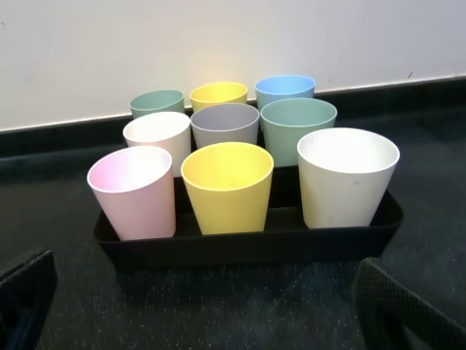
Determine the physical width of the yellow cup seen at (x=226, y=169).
7 cm.
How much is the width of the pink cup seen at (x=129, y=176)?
7 cm.
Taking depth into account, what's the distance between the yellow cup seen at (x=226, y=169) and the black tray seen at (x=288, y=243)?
8 cm.
